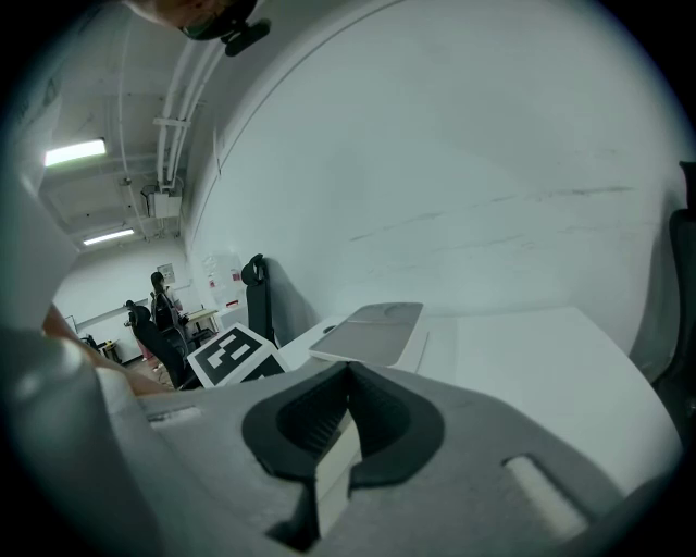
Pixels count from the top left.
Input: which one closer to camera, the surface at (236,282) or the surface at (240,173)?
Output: The surface at (240,173)
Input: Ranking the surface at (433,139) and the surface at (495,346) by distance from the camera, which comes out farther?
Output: The surface at (433,139)
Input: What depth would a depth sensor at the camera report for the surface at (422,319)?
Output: 36.1 cm
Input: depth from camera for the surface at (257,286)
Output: 86.9 cm
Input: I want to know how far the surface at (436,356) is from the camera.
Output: 31.5 cm
